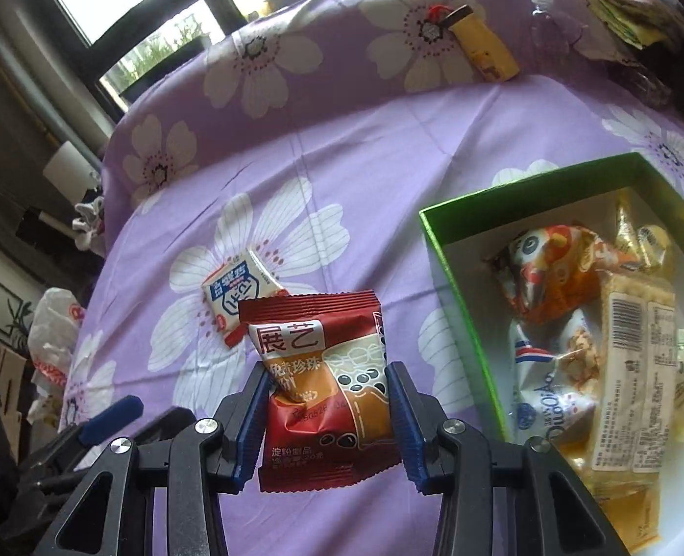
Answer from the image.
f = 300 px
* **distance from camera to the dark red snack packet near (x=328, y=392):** 10.1 centimetres
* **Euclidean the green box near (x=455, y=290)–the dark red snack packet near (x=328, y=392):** 7.4 centimetres
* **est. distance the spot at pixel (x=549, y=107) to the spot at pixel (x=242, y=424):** 46.1 centimetres
